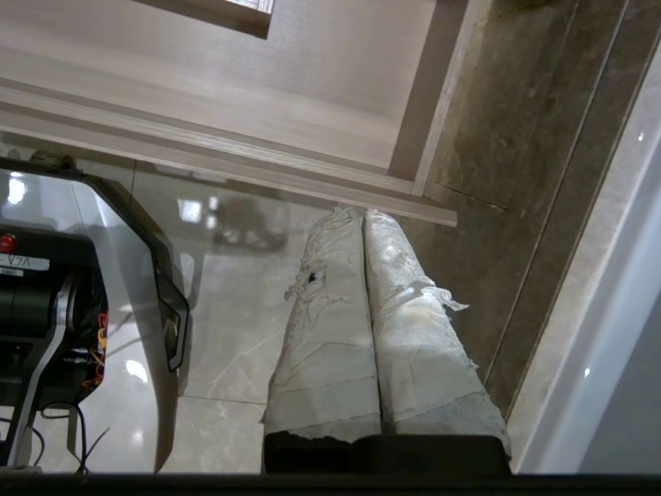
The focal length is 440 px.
Work out how far pixel (608, 344) is from the camera's viewpoint. 0.524m
Tell me the distance from the viewpoint to the floor tiles near (223, 358). 1.119m
Pixel (203, 119) — depth? 0.647m
